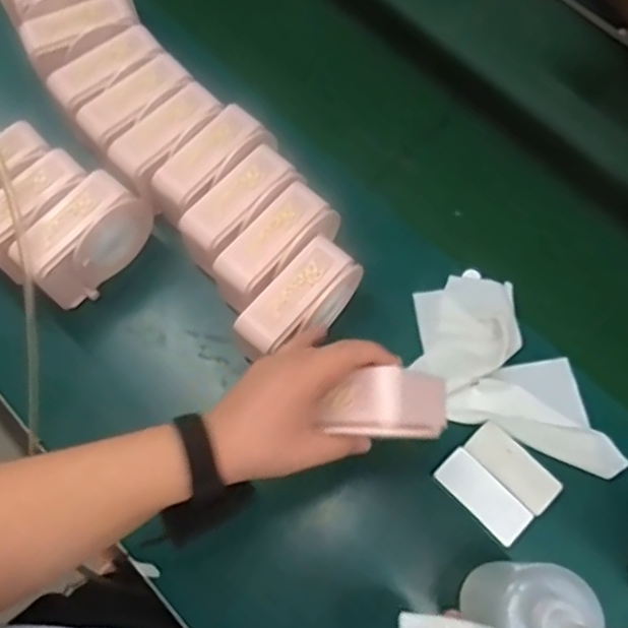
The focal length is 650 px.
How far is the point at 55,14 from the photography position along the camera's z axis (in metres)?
0.699

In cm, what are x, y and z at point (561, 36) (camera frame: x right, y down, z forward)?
(34.1, -38.3, 89.0)

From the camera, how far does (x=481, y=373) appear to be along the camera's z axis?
0.644 metres

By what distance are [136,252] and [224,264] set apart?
0.133m

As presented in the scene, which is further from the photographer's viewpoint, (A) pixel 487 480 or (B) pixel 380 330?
(B) pixel 380 330

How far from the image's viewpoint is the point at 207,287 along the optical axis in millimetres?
689

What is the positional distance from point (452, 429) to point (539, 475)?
0.089m

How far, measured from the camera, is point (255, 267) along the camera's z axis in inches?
23.80

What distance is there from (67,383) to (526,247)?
51.4 centimetres

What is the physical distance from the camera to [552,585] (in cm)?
45.1

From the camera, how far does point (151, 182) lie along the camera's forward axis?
25.16 inches

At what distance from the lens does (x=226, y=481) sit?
0.453 m

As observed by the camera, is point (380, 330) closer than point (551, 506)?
No

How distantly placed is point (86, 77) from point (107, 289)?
0.725 feet

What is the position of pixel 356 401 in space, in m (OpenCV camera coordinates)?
(0.031, 0.064, 0.473)

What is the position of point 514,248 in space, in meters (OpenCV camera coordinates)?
(0.226, -0.074, 0.726)

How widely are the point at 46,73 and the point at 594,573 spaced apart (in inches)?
28.89

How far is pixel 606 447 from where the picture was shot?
625 millimetres

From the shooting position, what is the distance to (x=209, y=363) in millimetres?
670

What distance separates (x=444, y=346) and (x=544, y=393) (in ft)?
0.355
